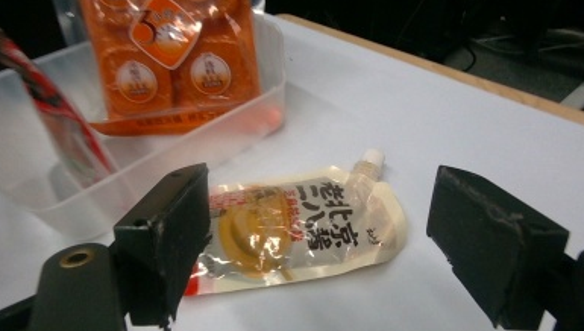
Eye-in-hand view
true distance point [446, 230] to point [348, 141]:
0.219 m.
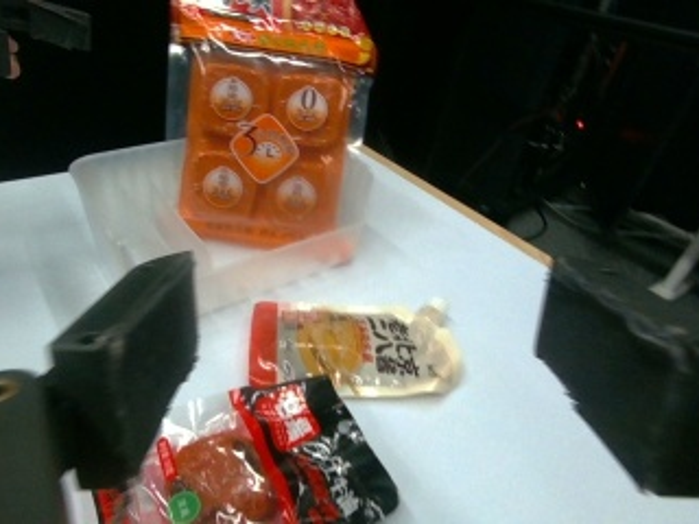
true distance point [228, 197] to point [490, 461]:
0.303 m.
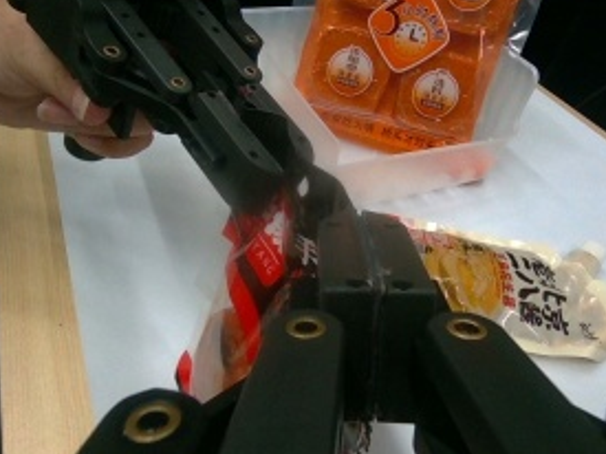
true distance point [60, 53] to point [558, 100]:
0.552 m.
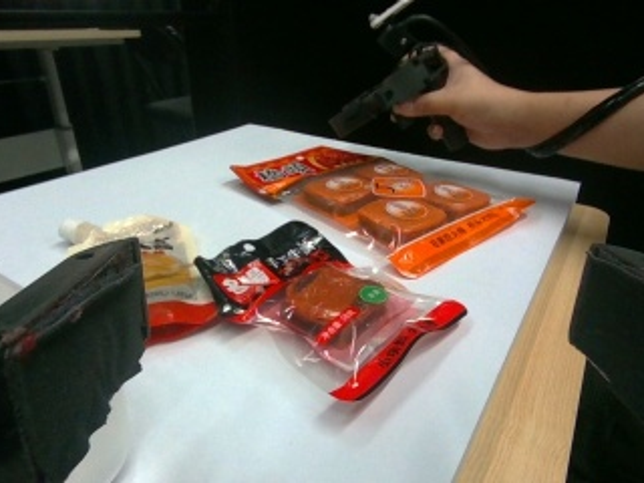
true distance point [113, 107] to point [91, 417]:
2.500 m.
